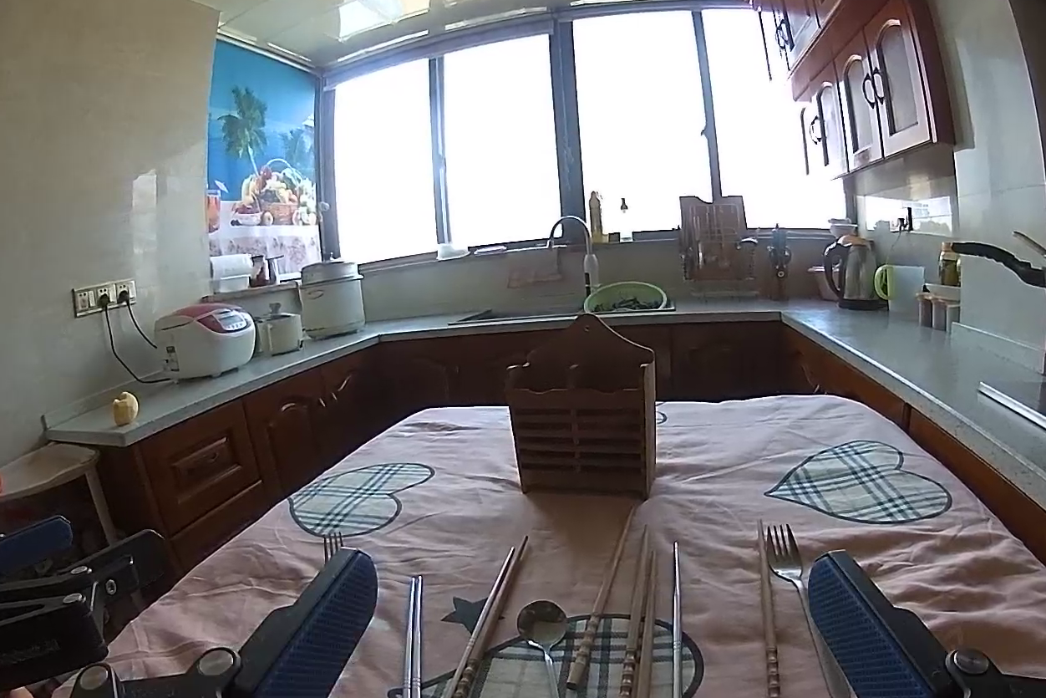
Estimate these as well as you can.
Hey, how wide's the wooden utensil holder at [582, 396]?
14.2 cm, roughly.
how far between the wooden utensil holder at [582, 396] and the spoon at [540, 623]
roughly 22.6 cm
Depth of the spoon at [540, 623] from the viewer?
I'd say 31.4 cm.
